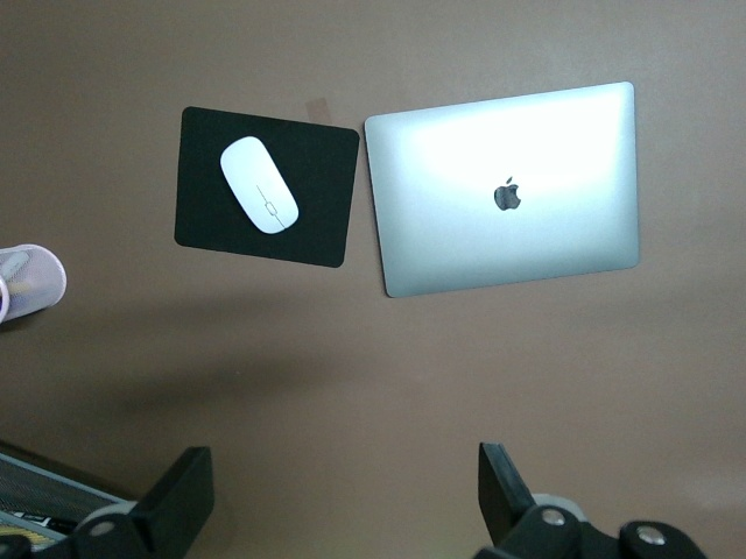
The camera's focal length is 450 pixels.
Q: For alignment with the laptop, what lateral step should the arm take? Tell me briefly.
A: Something like 15.4 centimeters to the right.
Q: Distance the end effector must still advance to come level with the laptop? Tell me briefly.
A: About 37.1 centimeters, forward only.
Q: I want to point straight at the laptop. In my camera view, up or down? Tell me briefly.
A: Up, in the camera frame.
